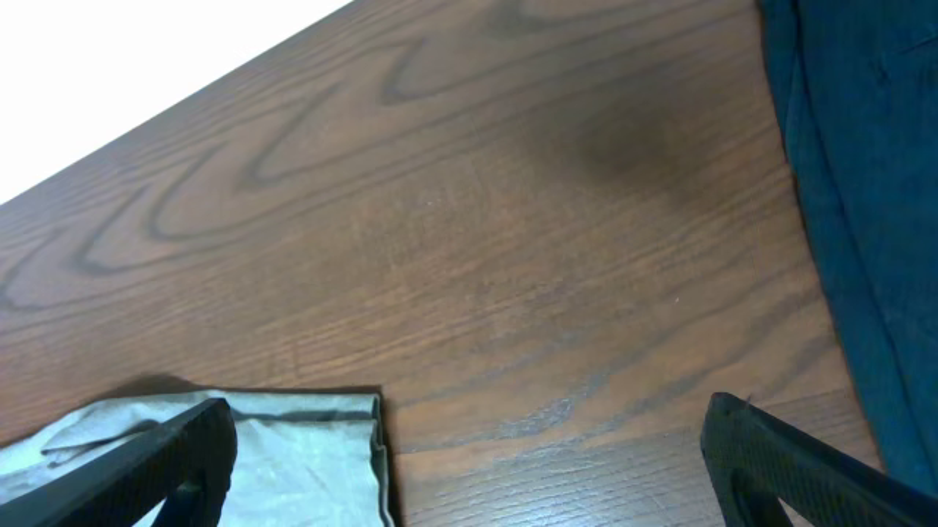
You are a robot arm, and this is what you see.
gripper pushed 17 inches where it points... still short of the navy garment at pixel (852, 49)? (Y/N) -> N
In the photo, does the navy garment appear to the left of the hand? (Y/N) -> N
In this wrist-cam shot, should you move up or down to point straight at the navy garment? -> up
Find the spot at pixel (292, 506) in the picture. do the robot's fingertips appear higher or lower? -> higher
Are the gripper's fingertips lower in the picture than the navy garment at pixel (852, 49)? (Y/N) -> Y
